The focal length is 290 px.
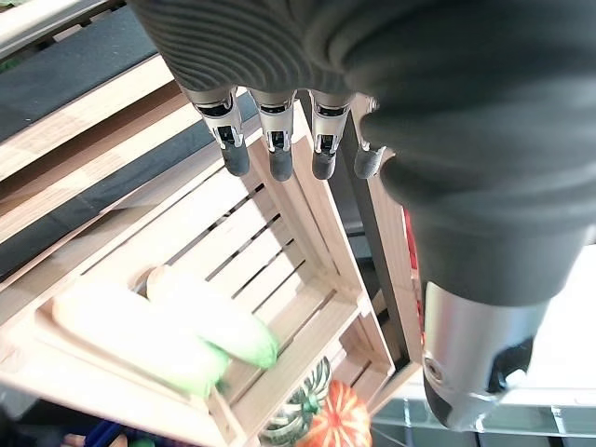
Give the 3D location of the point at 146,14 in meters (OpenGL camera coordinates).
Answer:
(-0.036, 0.052, -0.067)

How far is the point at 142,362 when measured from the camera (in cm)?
38.2

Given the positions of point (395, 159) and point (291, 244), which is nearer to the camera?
point (395, 159)

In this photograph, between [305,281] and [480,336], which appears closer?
[480,336]

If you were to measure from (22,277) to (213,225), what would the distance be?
0.796ft

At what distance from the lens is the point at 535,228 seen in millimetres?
49

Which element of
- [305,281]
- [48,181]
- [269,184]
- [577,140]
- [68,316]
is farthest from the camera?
[305,281]

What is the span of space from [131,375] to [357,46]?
0.446 meters

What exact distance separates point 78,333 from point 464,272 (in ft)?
1.296

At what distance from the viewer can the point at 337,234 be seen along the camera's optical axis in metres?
0.482

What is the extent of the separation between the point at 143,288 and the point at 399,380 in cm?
75.0

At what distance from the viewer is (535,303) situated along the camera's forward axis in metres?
0.059

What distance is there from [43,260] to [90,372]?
143mm

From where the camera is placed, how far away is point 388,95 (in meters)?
0.052

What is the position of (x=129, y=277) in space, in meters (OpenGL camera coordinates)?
(-0.240, -0.051, -0.405)

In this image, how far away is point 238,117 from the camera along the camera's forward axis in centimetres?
14.4

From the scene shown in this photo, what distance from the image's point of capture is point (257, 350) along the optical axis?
516mm

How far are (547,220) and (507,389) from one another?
0.049 m

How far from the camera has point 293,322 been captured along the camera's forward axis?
596 millimetres

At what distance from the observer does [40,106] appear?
0.180m

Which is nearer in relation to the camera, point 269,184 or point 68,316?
point 68,316

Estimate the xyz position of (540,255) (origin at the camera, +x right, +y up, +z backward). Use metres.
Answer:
(0.042, -0.003, -0.052)

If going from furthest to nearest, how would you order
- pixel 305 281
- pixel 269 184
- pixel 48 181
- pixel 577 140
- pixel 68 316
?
pixel 305 281, pixel 269 184, pixel 68 316, pixel 48 181, pixel 577 140
